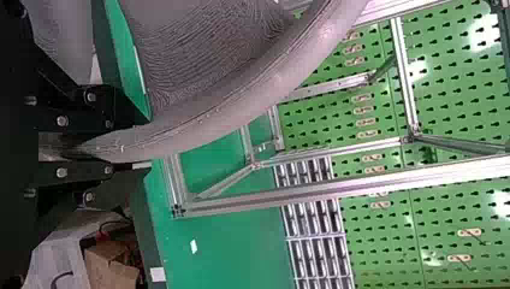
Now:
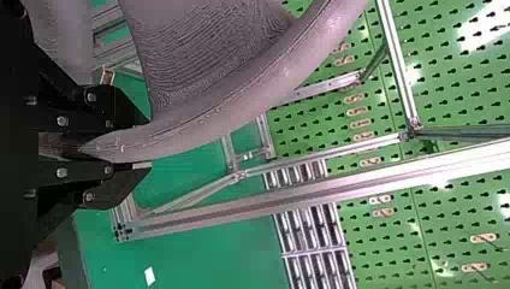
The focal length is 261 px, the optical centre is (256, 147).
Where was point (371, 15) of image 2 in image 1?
[382, 19]
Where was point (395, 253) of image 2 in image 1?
[388, 242]
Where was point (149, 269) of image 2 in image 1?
[193, 241]
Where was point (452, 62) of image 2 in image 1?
[456, 68]
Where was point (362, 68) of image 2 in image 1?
[371, 69]
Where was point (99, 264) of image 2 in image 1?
[164, 234]
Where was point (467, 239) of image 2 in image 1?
[455, 232]
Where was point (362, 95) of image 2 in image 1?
[369, 95]
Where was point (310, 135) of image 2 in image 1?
[318, 130]
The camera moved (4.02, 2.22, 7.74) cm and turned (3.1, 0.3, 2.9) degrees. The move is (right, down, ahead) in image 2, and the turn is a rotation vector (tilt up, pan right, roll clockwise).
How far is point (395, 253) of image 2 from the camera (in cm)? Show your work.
In image 1: (388, 242)
Lens distortion: small
Without the rotation = (388, 242) rotated by (-3.1, -0.3, -2.9) degrees = (394, 251)
Parallax in y = 251 - 253 = -2 px, too small to triangulate
Depth ≈ 99.0 cm
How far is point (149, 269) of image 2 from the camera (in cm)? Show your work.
In image 1: (193, 241)
Lens distortion: small
Without the rotation = (193, 241) rotated by (-3.1, -0.3, -2.9) degrees = (195, 261)
Parallax in x = 195 - 149 = 46 px
Pixels from centre = 195 - 256 = -61 px
Depth = (focal length * move right - pixels from centre * move ahead) / parallax = (261 * 4.02 - (-61) * 7.74) / 46 = (1049.22 - (-472.14)) / 46 = 1521.36 / 46 = 33.1 cm
